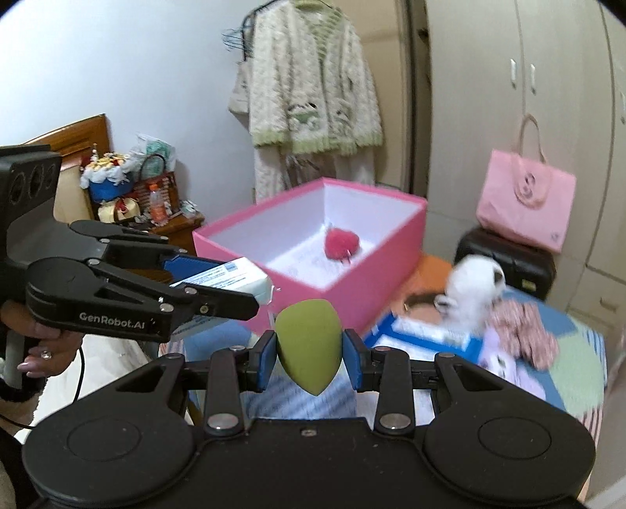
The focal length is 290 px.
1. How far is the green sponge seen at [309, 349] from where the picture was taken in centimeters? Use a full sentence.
The picture puts the green sponge seen at [309, 349] at a depth of 13.0cm.
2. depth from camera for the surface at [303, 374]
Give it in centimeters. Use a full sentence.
The estimated depth of the surface at [303, 374] from the camera is 13.0cm.
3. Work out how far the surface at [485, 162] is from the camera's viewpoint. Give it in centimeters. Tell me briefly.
The surface at [485, 162] lies at roughly 83.8cm from the camera.
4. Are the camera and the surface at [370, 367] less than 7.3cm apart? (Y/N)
N
